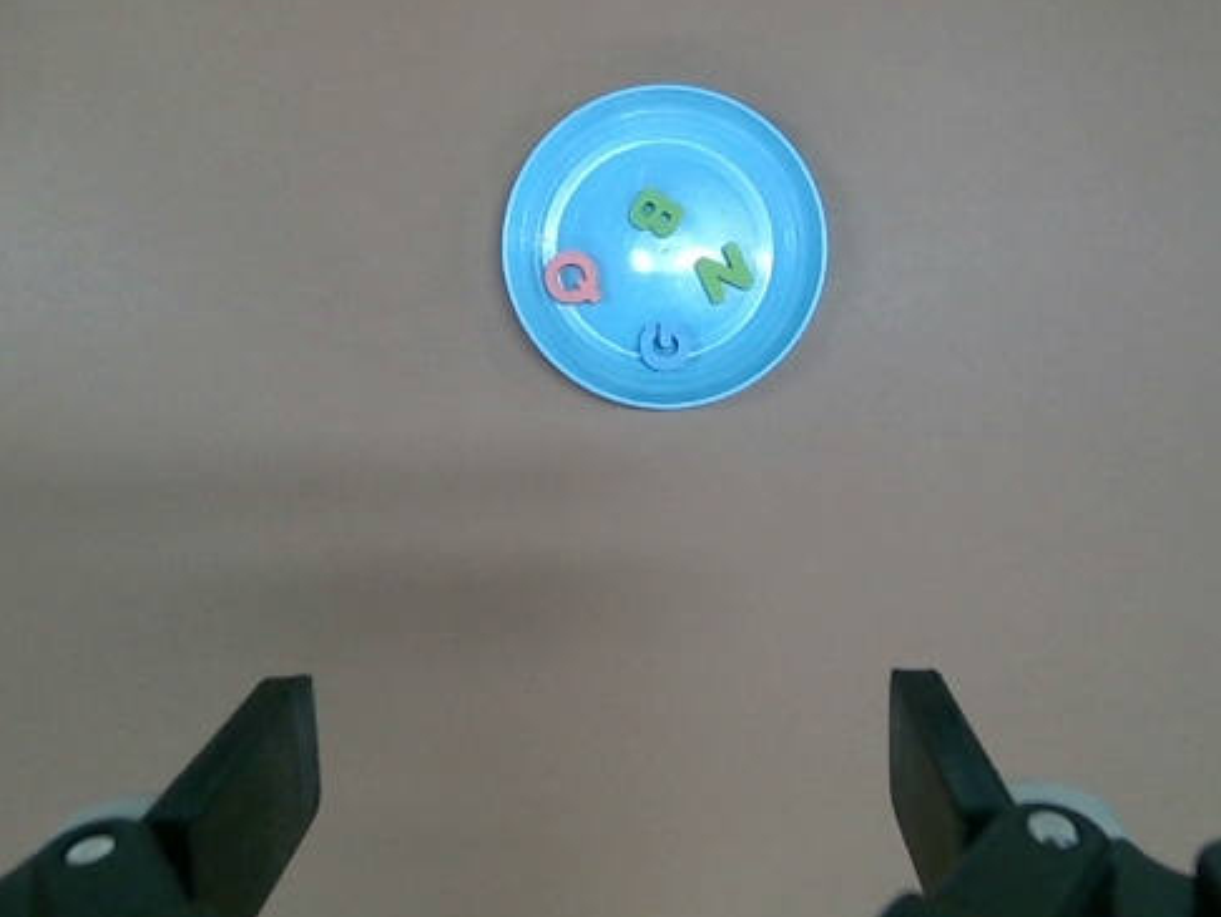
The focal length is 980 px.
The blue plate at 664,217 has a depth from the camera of 61.2 centimetres.
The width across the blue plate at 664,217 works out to 19.7 centimetres.
